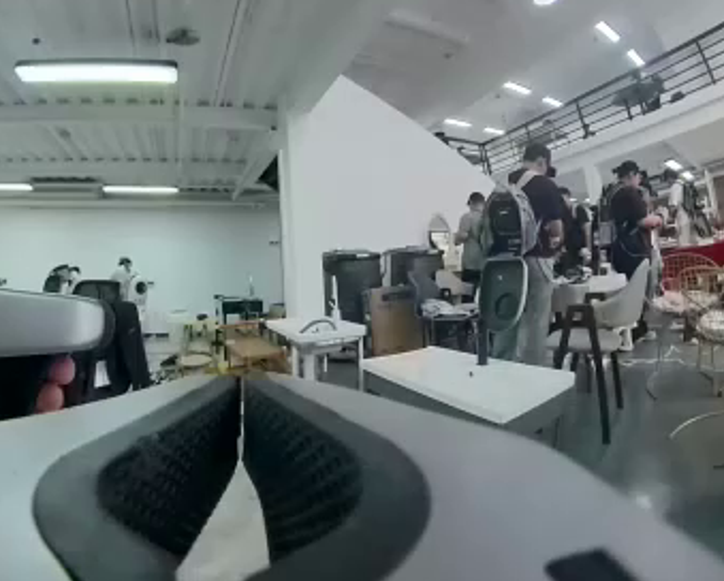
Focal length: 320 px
1. Depth of the spot at pixel column 498, row 67 from the viewer in feet? Answer in a sentence.
From where the picture was taken, the spot at pixel column 498, row 67 is about 18.3 ft away.
2. Given the spot at pixel column 197, row 95 and the spot at pixel column 374, row 178, return the one closer to the camera. Answer in a sentence.
Of the spot at pixel column 197, row 95 and the spot at pixel column 374, row 178, the shallower in depth is the spot at pixel column 197, row 95.
3. How far does the spot at pixel column 359, row 13 lie from the point of view of this shot in feet? Answer in a sentence.
The distance from the camera to the spot at pixel column 359, row 13 comes out to 4.9 ft.
4. Tell me how far into the scene the spot at pixel column 203, row 366 sits, measured from the camera. (Unit: feet) Answer in a sentence.
The image puts the spot at pixel column 203, row 366 at a depth of 10.2 ft.
5. Please tell me the depth of the spot at pixel column 455, row 377 as seen from the camera. (Unit: feet) Answer in a sentence.
Measured from the camera, the spot at pixel column 455, row 377 is 4.2 ft away.
